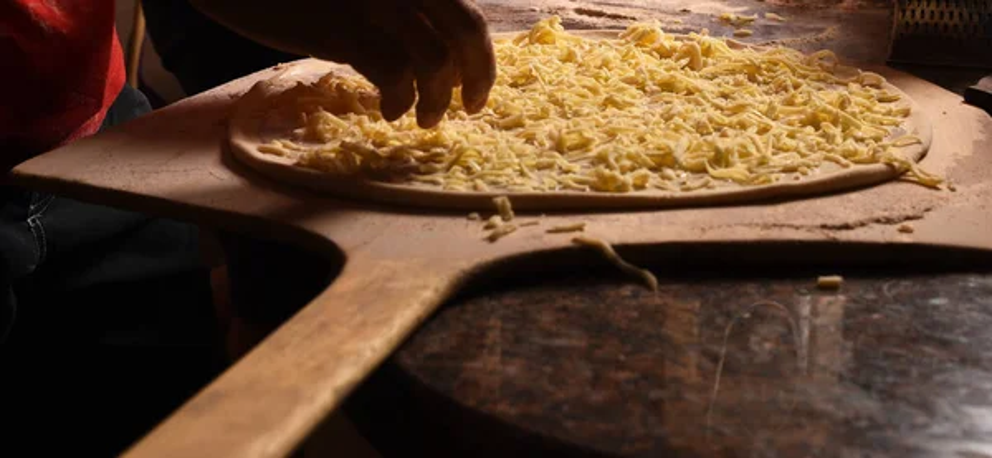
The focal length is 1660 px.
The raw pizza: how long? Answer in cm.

37.4 cm

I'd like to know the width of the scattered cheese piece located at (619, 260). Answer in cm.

0.5 cm

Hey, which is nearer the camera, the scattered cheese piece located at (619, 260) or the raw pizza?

the scattered cheese piece

